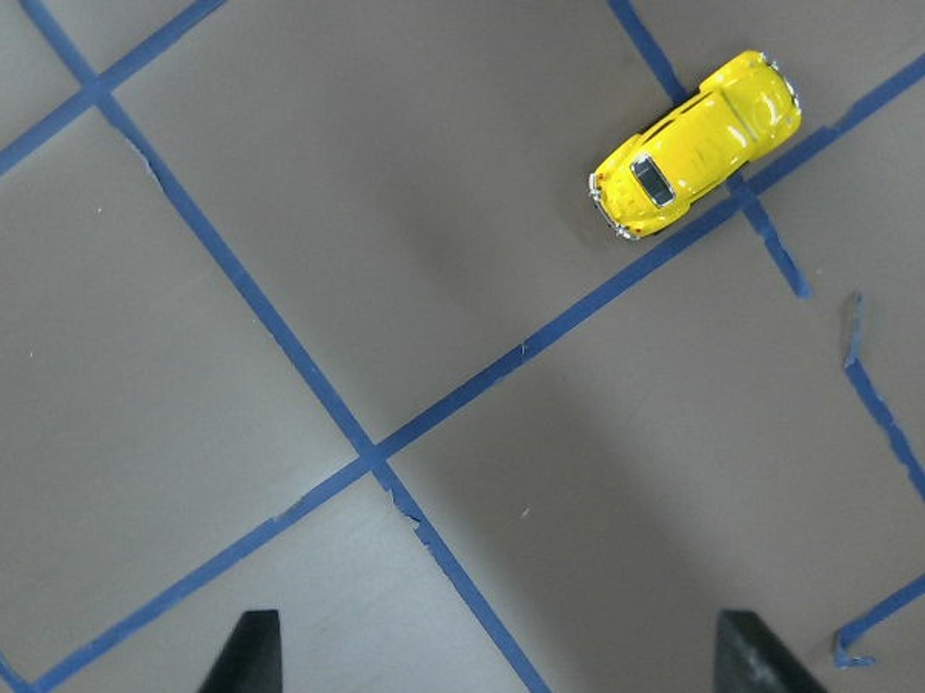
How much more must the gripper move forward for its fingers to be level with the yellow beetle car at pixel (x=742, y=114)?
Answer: about 22.3cm
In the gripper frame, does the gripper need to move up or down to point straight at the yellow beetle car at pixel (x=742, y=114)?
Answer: up
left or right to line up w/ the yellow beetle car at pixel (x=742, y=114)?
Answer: right
